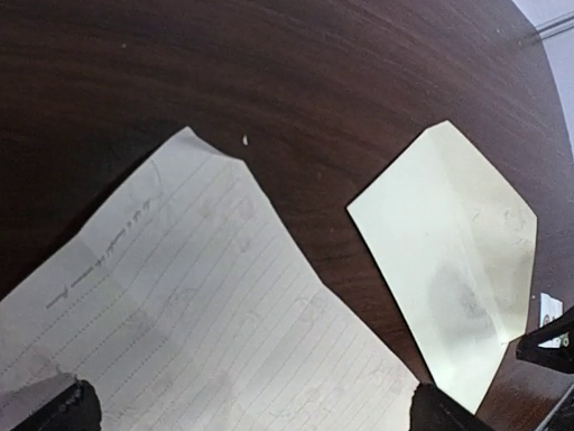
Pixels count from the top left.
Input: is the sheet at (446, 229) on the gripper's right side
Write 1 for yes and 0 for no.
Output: 1
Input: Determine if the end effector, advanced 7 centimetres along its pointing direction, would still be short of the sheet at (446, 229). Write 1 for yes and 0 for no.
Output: 1
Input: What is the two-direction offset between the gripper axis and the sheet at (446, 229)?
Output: right by 13.9 centimetres, down by 2.6 centimetres
